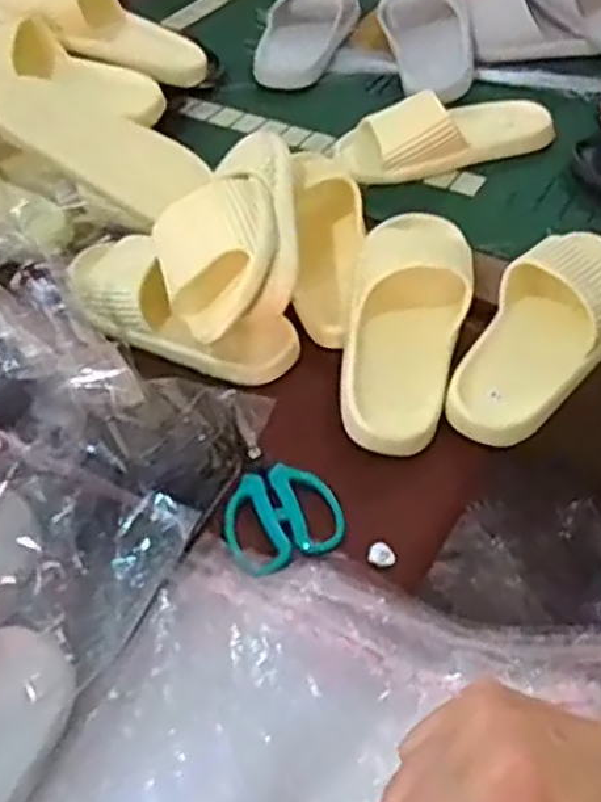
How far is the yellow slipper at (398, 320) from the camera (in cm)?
74.8
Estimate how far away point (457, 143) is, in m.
0.912
